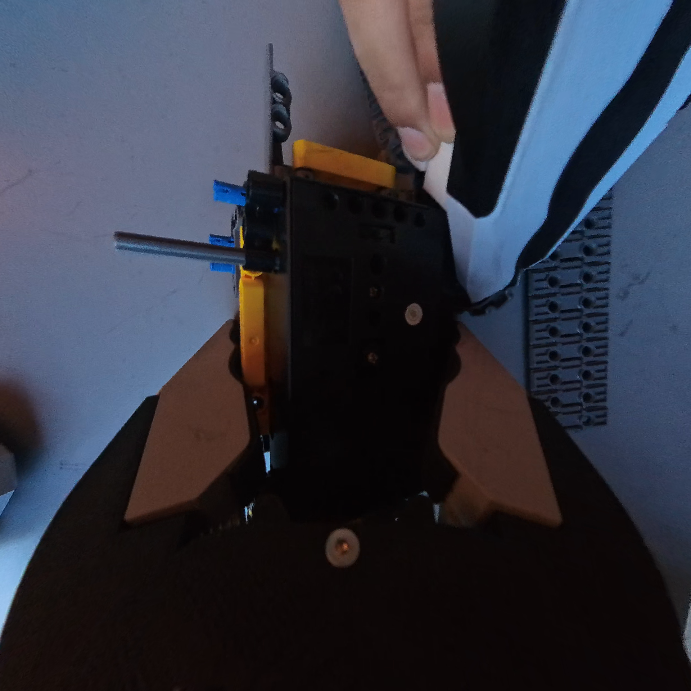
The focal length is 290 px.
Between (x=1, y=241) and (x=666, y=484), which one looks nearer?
(x=1, y=241)

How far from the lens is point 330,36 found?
0.13 metres

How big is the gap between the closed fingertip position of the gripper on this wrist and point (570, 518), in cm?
11.6

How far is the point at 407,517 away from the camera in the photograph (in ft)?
0.19

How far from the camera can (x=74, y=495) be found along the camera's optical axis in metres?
0.06

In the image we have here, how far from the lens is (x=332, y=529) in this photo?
52 millimetres

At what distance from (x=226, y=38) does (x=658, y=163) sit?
204 mm

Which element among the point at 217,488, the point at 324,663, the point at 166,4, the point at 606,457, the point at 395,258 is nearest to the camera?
the point at 324,663

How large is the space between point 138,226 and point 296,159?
0.319 ft

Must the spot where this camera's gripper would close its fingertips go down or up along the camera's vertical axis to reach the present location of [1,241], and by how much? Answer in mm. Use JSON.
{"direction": "up", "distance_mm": 36}

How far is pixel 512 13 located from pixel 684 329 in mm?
190

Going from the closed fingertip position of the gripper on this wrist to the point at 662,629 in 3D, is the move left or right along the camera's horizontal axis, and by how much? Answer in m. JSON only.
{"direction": "right", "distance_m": 0.049}

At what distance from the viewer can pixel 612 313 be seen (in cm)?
14.7

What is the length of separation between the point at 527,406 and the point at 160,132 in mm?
186

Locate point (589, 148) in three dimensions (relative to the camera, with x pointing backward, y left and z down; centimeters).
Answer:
(-8.2, -6.9, -5.6)

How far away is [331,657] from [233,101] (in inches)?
7.29

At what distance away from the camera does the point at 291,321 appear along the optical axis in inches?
3.27

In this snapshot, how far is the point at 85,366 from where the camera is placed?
15.2 cm

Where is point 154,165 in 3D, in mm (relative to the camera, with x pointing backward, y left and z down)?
(-136, 90, -84)

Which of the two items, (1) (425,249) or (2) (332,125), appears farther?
(2) (332,125)

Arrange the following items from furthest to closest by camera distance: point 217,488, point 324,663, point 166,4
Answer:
point 166,4
point 217,488
point 324,663

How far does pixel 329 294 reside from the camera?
86 millimetres

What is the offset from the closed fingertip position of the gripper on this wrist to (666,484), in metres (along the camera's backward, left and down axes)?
(-0.011, -0.181, 0.093)

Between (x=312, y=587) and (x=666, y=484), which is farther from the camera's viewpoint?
(x=666, y=484)

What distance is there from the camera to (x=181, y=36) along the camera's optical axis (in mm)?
127

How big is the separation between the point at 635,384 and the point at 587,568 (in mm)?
152

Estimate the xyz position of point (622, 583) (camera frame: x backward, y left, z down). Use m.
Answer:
(-0.049, -0.047, 0.040)
